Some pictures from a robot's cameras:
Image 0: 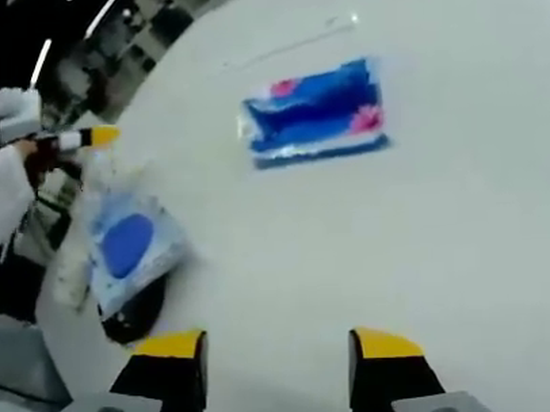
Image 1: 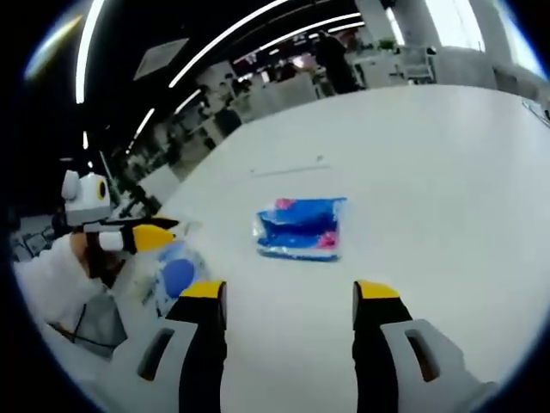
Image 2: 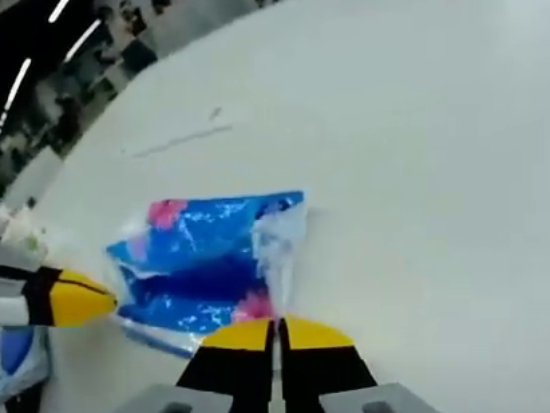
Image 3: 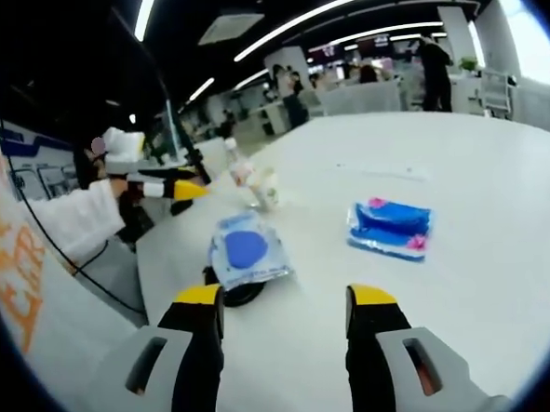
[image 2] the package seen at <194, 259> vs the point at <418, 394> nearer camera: The point at <418, 394>
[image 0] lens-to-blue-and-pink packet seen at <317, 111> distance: 23.7 centimeters
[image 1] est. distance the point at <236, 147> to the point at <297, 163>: 44.0 centimeters
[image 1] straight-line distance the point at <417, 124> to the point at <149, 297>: 78.7 centimeters
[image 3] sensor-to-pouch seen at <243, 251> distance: 32.8 centimeters
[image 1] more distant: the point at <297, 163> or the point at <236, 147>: The point at <236, 147>
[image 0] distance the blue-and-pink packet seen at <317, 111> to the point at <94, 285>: 28.7 centimeters
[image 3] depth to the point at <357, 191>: 39.0 centimeters
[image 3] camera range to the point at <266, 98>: 415.2 centimeters
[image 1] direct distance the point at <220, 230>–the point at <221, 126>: 367.1 centimeters
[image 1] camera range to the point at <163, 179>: 180.4 centimeters
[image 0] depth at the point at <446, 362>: 11.2 centimeters
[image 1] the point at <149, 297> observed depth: 30.2 centimeters
